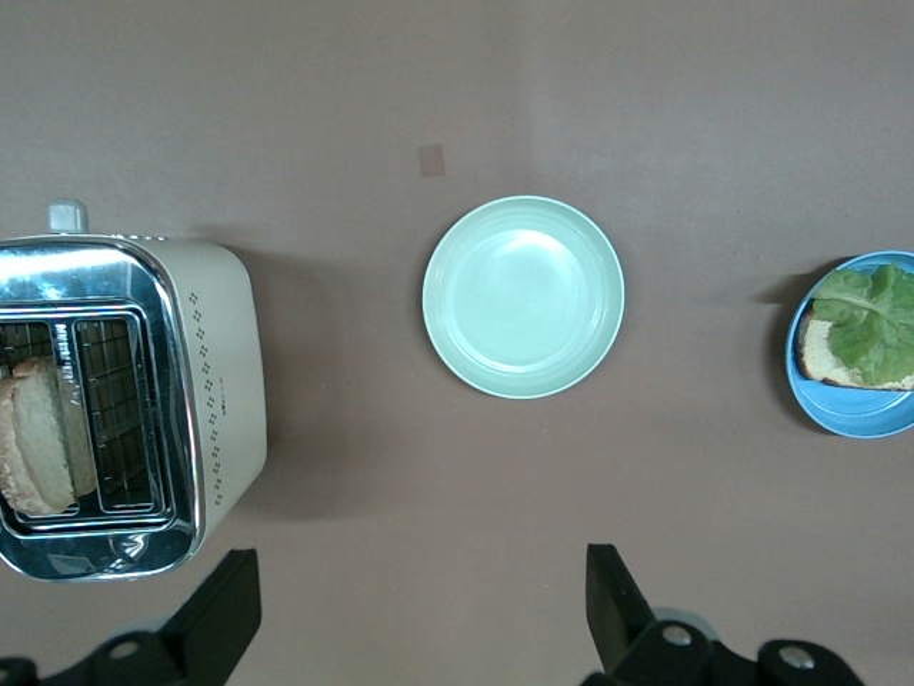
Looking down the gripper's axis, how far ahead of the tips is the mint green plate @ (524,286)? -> 40.4 centimeters.
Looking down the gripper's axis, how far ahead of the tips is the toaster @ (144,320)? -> 21.3 centimeters.
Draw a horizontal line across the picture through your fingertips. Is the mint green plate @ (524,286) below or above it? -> Above.
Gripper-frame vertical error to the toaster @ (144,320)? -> Up: 6.3 centimeters.
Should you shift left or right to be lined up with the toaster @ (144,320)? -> Left.
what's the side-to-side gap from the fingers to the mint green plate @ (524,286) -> Right: 7.3 centimeters.
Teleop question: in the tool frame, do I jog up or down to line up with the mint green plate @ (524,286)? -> Up.
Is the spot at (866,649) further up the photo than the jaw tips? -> No.
